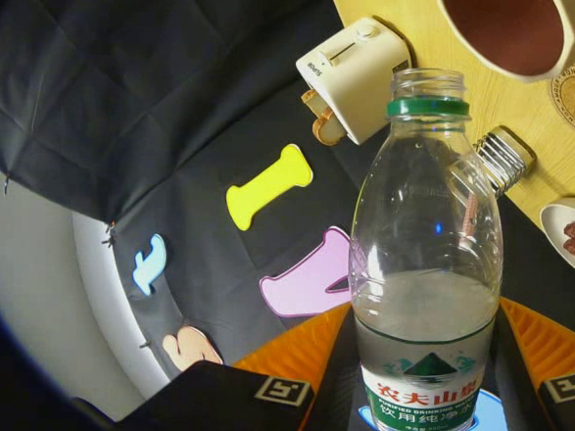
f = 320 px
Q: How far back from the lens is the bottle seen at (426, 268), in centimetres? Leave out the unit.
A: 9.6
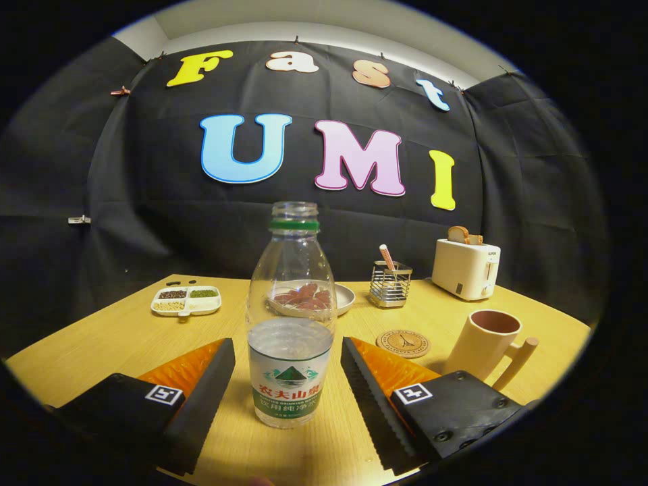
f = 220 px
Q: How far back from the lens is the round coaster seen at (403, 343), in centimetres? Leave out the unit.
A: 31.6
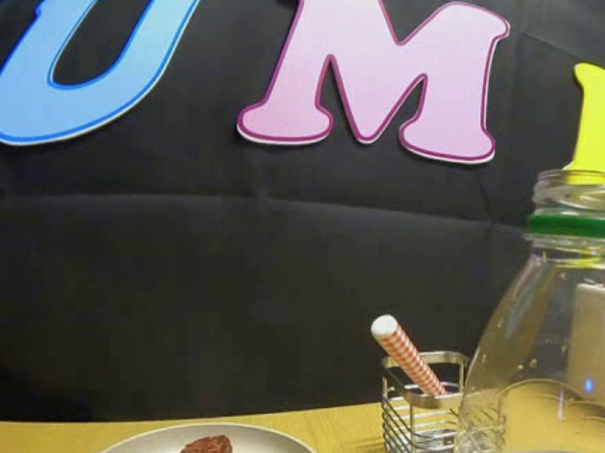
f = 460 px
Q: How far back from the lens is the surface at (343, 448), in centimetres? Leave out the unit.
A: 39.6
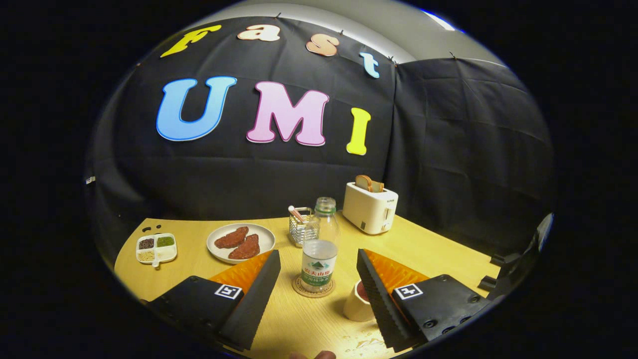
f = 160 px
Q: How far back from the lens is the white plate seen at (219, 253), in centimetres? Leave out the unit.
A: 32.7
